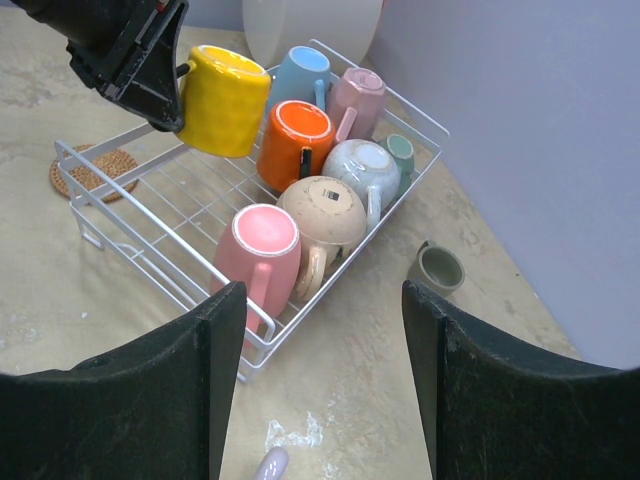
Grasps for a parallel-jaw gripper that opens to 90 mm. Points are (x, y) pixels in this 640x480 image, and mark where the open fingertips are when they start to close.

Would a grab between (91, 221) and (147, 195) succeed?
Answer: Yes

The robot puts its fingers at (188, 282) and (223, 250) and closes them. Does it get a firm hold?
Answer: No

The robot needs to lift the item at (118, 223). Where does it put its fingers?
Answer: [[119, 236], [161, 214]]

